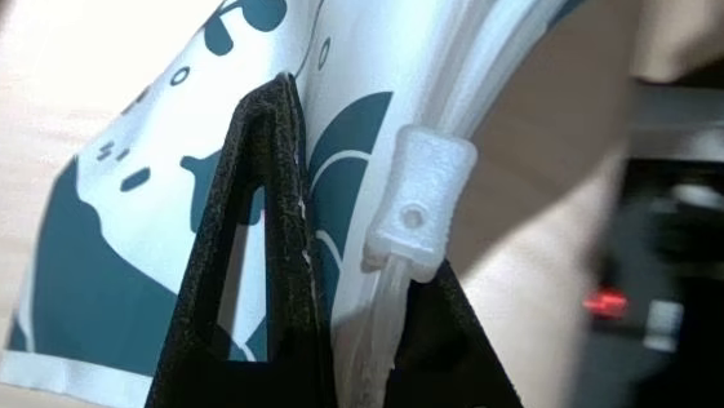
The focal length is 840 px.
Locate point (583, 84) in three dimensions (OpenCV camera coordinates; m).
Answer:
(0.068, -0.038, 0.274)

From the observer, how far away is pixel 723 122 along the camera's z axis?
2.713 feet

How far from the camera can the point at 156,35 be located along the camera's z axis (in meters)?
0.267

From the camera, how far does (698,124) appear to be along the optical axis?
82.6 cm

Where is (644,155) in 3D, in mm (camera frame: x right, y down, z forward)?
(259, -47, 830)

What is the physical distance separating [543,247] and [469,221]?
2.3 cm

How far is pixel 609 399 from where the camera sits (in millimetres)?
774

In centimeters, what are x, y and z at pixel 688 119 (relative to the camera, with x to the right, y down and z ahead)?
(29.8, -8.0, 82.7)

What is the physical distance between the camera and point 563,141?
268mm

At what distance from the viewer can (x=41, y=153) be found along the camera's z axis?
0.833 ft

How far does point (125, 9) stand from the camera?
268 millimetres

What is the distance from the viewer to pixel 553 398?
0.836 ft

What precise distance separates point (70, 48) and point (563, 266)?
16.9 cm

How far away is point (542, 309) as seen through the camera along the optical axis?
25.6cm
